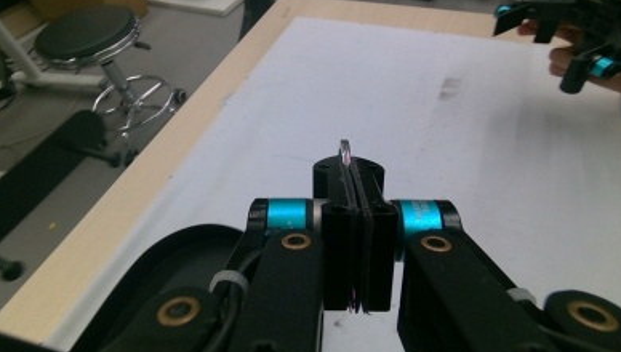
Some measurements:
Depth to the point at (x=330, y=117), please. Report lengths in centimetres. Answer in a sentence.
The z-distance from the camera to the point at (x=330, y=117) is 46.8 centimetres.
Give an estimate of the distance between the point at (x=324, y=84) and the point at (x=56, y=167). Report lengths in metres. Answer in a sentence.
The distance from the point at (x=324, y=84) to the point at (x=56, y=167) is 0.379 metres.
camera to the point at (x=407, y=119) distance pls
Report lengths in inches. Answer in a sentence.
From the lens, the point at (x=407, y=119) is about 17.9 inches away.
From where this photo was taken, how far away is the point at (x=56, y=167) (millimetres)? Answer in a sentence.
Seen from the camera, the point at (x=56, y=167) lies at a depth of 198 millimetres.
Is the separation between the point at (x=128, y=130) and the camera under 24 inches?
no
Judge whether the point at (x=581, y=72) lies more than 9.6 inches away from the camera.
yes
